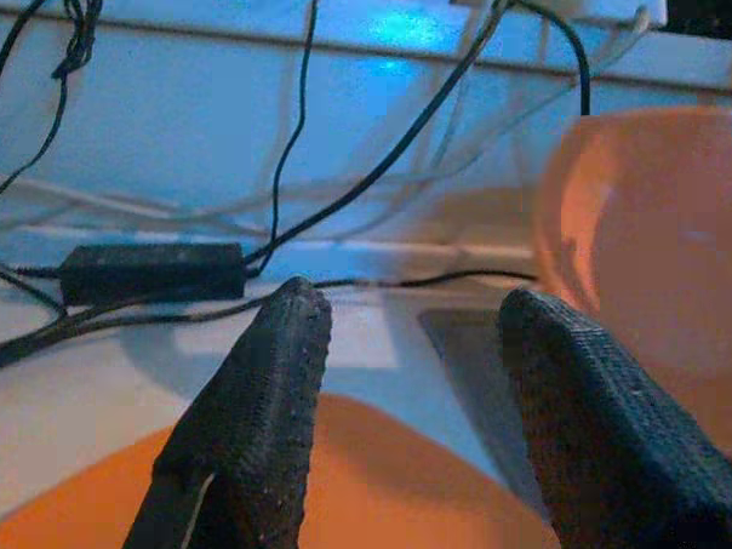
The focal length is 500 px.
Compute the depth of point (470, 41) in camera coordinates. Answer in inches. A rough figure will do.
15 inches

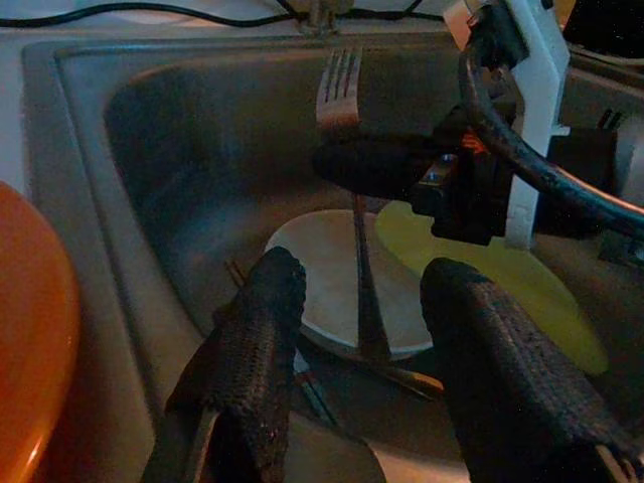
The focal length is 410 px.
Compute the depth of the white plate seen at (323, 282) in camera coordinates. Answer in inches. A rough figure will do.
13 inches

